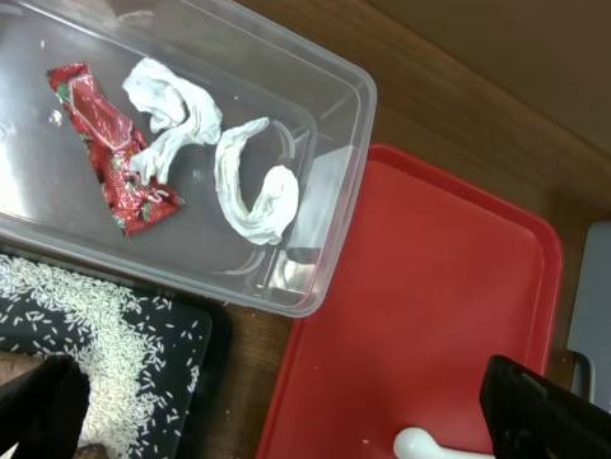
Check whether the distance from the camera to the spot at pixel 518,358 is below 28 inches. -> Yes
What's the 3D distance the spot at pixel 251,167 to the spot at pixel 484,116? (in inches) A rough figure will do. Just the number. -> 11
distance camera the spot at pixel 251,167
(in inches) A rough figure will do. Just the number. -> 14
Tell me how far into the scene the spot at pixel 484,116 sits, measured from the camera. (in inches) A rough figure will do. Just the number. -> 19
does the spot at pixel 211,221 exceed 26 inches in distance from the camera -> No
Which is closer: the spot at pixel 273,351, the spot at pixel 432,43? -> spot at pixel 273,351
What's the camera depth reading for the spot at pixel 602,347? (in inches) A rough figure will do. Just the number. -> 18
